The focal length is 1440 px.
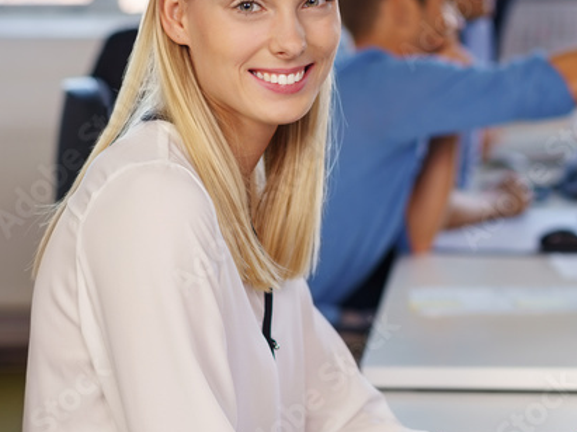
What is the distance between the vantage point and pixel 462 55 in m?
3.67

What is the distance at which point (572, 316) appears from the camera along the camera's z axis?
2.25 m

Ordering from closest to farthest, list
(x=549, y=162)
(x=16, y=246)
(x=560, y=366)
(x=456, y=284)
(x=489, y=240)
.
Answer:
(x=560, y=366)
(x=456, y=284)
(x=489, y=240)
(x=549, y=162)
(x=16, y=246)

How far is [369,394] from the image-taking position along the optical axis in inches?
63.7

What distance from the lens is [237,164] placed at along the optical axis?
4.77ft

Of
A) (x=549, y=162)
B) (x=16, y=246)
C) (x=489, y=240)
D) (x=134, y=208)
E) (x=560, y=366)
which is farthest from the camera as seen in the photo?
(x=16, y=246)

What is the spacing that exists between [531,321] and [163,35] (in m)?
0.99

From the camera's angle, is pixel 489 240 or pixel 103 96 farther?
pixel 489 240

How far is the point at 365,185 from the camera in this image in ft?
8.98

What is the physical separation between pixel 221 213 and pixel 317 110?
0.89 feet

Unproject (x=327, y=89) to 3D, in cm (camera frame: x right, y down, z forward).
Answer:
(4, -14, 161)

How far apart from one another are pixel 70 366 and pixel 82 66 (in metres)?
4.04

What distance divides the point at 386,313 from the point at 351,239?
1.62 ft

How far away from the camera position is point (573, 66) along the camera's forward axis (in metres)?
2.58

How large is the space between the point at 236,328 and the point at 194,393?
0.46 ft

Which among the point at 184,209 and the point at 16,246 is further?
the point at 16,246

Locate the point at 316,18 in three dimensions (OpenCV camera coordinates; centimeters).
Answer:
(3, -20, 144)

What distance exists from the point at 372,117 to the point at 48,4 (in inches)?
125

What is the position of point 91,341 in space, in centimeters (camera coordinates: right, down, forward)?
(-17, 11, 129)

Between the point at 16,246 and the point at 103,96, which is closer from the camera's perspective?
the point at 103,96

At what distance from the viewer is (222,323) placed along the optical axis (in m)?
1.26

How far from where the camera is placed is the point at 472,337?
212 centimetres

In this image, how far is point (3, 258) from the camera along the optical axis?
17.3ft
